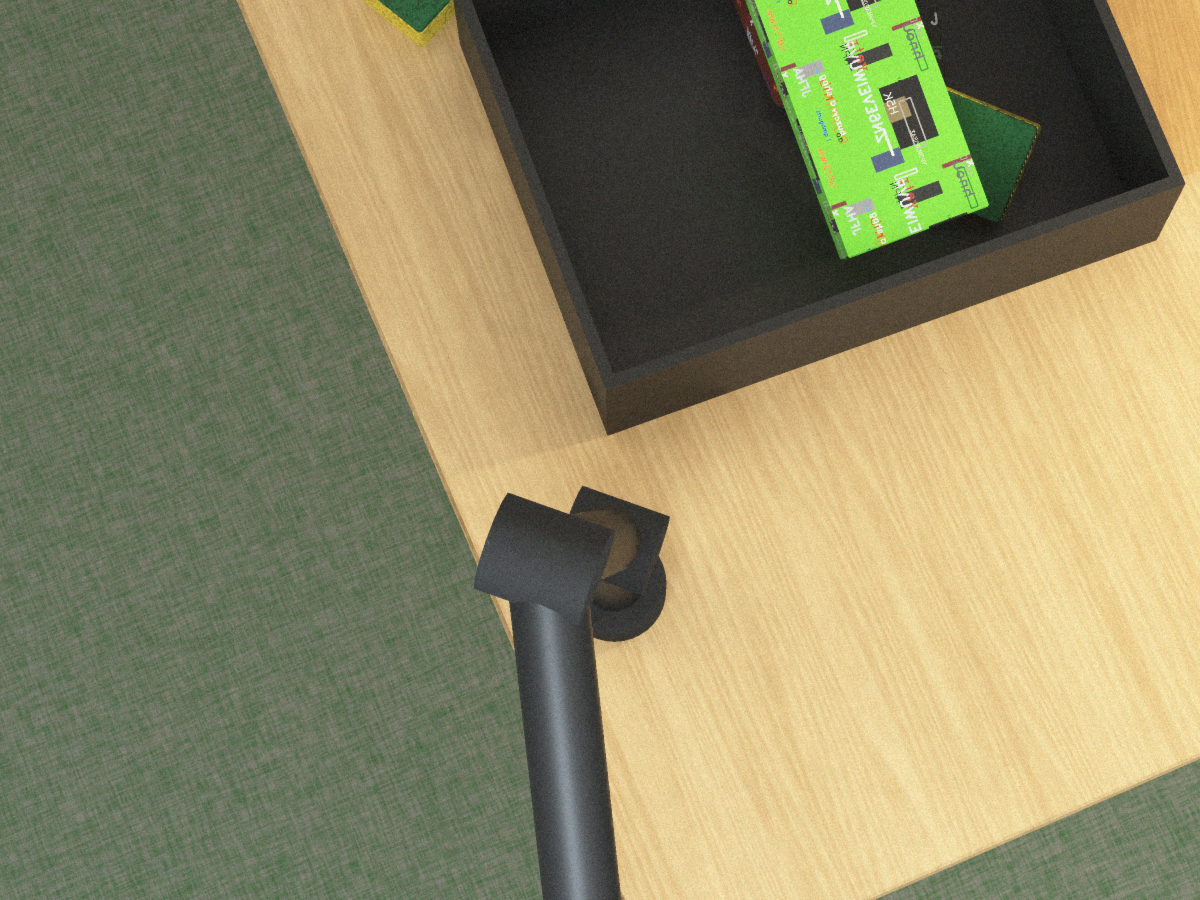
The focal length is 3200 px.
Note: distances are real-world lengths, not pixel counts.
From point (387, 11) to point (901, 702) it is 0.6 m.
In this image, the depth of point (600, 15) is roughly 2.2 m.
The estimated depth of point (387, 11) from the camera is 2.2 m.
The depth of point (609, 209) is 2.2 m.
